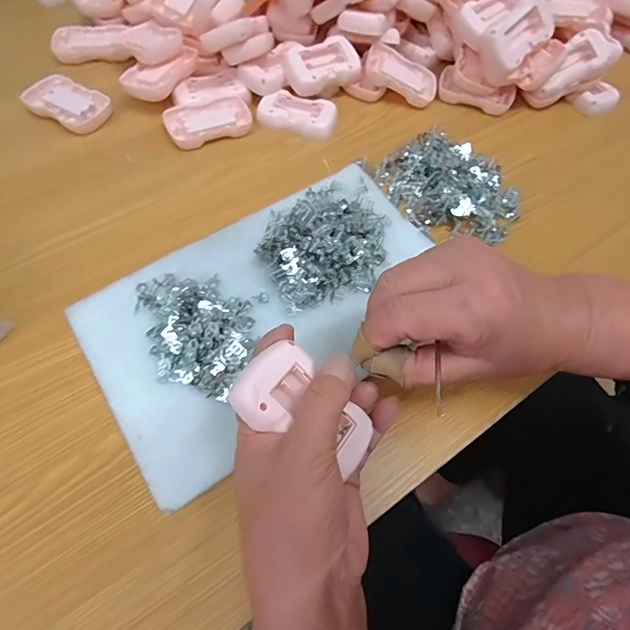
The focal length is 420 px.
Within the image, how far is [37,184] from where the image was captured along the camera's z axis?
42.1 centimetres

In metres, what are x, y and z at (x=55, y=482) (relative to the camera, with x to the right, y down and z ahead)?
(-0.178, 0.115, 0.291)

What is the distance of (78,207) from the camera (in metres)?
0.414

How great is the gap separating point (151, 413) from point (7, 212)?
0.858ft

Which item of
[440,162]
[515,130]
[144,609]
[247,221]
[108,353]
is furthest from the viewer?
[515,130]

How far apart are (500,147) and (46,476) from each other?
546 mm

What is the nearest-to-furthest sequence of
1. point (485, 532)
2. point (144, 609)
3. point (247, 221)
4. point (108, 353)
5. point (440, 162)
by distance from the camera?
point (144, 609) < point (108, 353) < point (247, 221) < point (440, 162) < point (485, 532)

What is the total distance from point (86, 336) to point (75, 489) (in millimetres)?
112

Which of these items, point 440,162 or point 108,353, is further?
point 440,162

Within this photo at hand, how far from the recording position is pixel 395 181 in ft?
1.465

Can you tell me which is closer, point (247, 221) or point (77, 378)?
point (77, 378)

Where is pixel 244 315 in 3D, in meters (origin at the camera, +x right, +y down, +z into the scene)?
(-0.058, 0.001, 0.350)

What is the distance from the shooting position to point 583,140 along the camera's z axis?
0.526m

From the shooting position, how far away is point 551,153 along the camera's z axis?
1.659 feet

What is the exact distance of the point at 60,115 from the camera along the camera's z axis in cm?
45.4

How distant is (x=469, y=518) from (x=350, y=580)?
0.935 m

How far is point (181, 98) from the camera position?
0.476 metres

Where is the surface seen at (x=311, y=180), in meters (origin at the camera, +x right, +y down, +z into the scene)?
(-0.004, -0.144, 0.456)

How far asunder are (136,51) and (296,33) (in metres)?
0.186

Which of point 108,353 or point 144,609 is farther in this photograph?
point 108,353

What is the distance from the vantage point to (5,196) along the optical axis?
412mm

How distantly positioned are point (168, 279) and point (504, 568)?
37.1 centimetres

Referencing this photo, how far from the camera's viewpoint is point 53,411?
315mm
